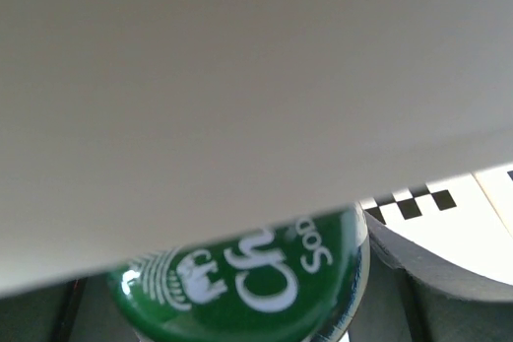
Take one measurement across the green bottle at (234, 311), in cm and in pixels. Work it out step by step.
Physical size: about 5.0 cm
Edges: (138, 335), (366, 280)
Size in pixels = sqrt((366 - 138)^2 + (335 - 280)^2) = 235 px
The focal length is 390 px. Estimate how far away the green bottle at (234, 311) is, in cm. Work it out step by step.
Depth = focal length * physical size / size in pixels = 390 * 5.0 / 235 = 8.3 cm
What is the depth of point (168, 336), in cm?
7.9
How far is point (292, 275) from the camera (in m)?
0.081
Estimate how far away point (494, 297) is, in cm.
4.1
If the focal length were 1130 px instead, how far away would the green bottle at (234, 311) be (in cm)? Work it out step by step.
Depth = focal length * physical size / size in pixels = 1130 * 5.0 / 235 = 24.0 cm
